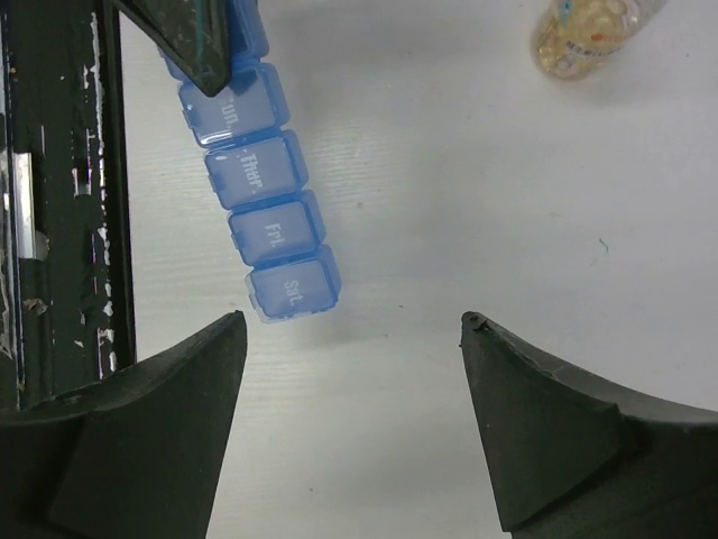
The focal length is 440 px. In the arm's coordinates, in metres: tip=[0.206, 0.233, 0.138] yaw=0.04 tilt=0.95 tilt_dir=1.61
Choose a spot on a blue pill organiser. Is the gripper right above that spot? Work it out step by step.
Blue pill organiser: pixel (258, 173)
Going straight down, the gripper lands at: (353, 309)
Error right in the picture: about -0.040 m
Error up in the picture: about 0.061 m
Picture right, in the arm's axes = (cos(yaw), sin(yaw)) = (cos(0.04), sin(0.04)) = (0.999, 0.040)
Picture up, in the arm's axes = (-sin(yaw), cos(yaw)) = (-0.040, 0.999)
Move = error right * picture right + error up * picture up = -0.040 * (0.999, 0.040) + 0.061 * (-0.040, 0.999) = (-0.042, 0.059) m
Goal = tip + move = (0.206, 0.233) + (-0.042, 0.059) = (0.164, 0.292) m
Distance to move = sqrt((-0.042)^2 + 0.059^2) = 0.072 m
Lined up (within 0.02 m)? 0.072 >= 0.02, so no
